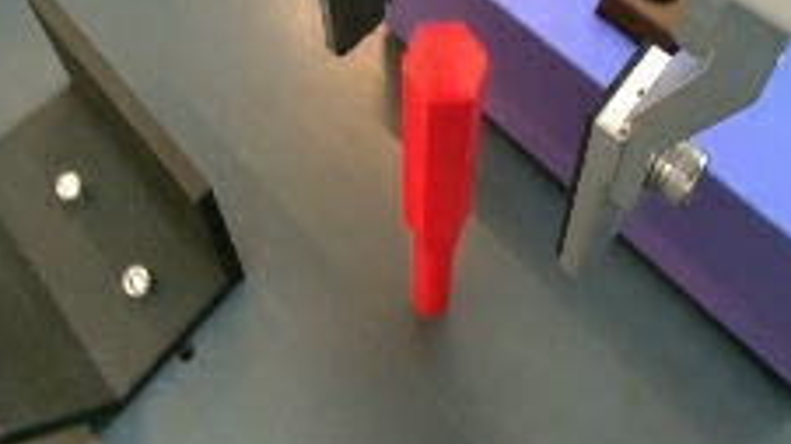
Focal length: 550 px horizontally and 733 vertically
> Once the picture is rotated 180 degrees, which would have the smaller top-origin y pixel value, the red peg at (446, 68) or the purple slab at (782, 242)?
the purple slab
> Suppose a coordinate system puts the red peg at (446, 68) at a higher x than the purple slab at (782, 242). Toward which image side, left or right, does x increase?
left
